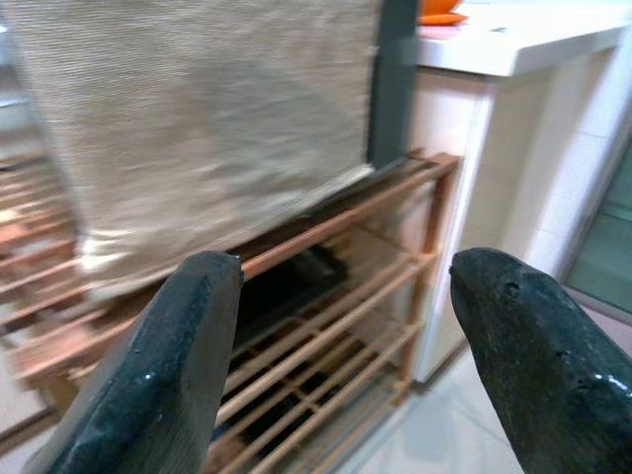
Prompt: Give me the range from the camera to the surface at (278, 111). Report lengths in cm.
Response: approx. 36.5 cm

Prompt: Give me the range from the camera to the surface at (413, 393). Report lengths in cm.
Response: approx. 99.0 cm

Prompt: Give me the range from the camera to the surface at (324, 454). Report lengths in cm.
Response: approx. 84.0 cm

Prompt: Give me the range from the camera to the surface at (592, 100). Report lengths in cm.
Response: approx. 94.5 cm

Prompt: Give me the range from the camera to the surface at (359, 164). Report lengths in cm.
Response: approx. 48.3 cm

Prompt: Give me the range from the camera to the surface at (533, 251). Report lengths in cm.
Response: approx. 117.2 cm

